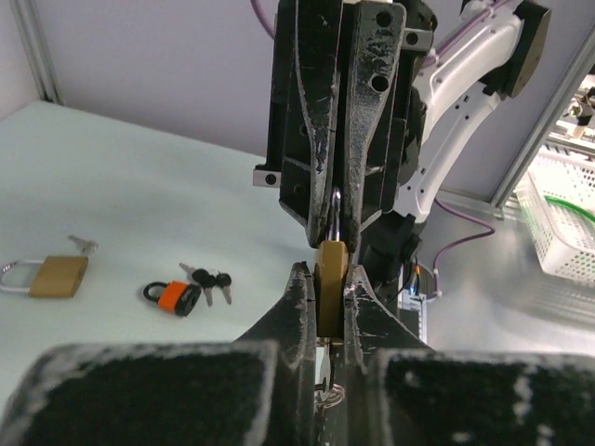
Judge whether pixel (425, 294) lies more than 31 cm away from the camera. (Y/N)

Y

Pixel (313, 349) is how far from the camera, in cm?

7.2 cm

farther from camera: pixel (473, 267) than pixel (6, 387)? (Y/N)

Y

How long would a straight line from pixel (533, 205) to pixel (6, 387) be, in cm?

87.4 cm

